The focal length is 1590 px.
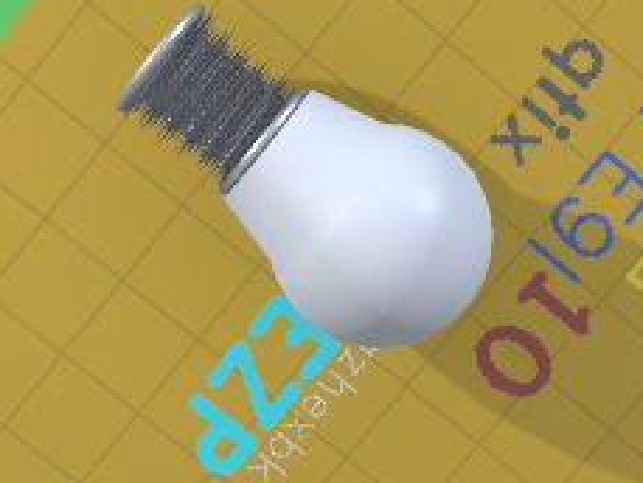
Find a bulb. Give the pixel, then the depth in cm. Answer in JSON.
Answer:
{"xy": [324, 192], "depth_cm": 28.2}

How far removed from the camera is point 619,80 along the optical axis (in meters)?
0.317

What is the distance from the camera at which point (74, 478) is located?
12.82 inches

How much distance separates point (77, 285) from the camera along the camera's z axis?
0.321 m

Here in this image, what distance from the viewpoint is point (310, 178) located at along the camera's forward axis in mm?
282

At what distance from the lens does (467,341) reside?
323 millimetres

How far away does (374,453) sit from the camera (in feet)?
1.070
